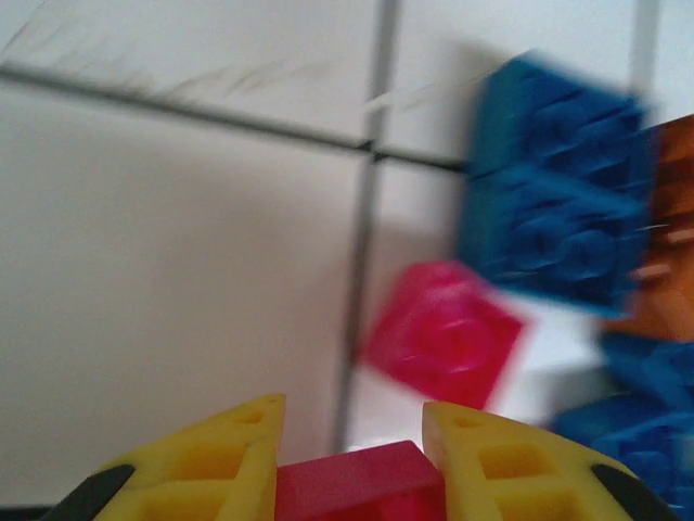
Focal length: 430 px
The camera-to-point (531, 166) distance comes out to 12cm.
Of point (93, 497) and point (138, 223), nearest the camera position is point (93, 497).
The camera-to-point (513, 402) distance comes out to 14cm.
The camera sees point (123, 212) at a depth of 10cm.
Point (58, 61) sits 10cm from the camera.
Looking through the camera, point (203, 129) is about 11cm away.
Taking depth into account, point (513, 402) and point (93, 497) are 12cm apart.
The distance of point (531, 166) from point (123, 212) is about 11cm.
